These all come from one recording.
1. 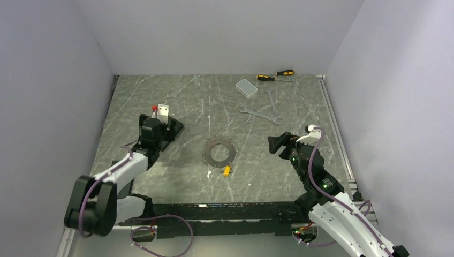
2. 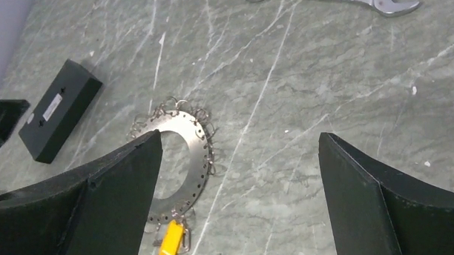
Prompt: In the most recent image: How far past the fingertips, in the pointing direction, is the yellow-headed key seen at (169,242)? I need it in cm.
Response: 2.4 centimetres

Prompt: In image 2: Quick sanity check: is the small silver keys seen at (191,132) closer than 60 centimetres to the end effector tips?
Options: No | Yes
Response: Yes

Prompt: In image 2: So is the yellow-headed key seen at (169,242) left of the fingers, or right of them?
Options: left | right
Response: left

